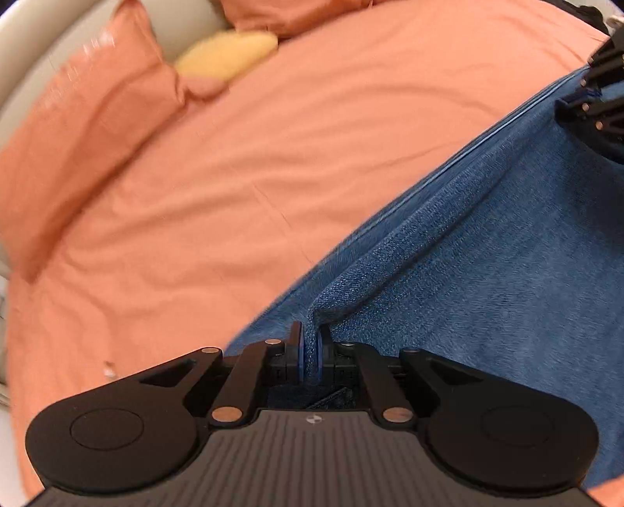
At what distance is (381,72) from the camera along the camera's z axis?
33.5cm

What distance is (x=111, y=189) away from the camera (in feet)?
1.534

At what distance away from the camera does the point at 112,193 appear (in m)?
0.455

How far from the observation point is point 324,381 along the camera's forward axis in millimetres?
97

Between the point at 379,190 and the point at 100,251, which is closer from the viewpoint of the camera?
the point at 379,190

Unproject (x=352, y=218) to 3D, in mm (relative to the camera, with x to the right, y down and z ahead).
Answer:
(32, -38, 247)

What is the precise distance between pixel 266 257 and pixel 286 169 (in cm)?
10.6

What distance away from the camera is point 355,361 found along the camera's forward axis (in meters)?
0.096

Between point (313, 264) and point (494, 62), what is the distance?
1.288 ft

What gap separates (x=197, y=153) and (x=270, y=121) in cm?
12.4

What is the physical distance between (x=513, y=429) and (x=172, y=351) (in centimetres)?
27.8

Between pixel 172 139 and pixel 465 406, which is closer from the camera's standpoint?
pixel 465 406

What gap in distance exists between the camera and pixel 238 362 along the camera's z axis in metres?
0.087

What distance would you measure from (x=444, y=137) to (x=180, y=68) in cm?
63.2

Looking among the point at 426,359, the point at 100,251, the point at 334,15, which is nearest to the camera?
the point at 426,359

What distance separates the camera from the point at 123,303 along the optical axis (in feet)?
0.998

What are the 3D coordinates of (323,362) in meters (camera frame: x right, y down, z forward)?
(0.003, 0.035, 0.099)

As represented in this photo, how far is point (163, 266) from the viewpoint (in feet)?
0.998

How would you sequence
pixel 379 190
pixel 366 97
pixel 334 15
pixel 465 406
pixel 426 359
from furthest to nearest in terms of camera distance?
pixel 334 15 > pixel 366 97 > pixel 379 190 > pixel 426 359 > pixel 465 406

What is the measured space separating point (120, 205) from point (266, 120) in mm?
295

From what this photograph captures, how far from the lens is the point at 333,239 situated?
0.243 metres

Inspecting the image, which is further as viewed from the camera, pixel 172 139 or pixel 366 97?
pixel 172 139

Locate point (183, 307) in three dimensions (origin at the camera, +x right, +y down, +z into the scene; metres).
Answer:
(-0.132, 0.044, 0.267)
